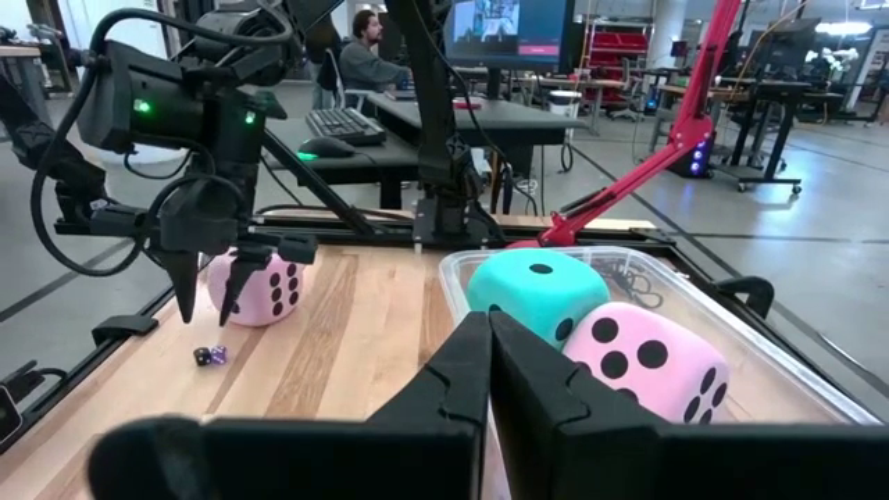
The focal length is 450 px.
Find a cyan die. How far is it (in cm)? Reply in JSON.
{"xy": [532, 284], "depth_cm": 30.7}
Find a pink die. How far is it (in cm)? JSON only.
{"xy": [643, 354], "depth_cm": 26.3}
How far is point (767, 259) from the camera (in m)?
2.849
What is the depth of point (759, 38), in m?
3.575
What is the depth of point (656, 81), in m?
5.278
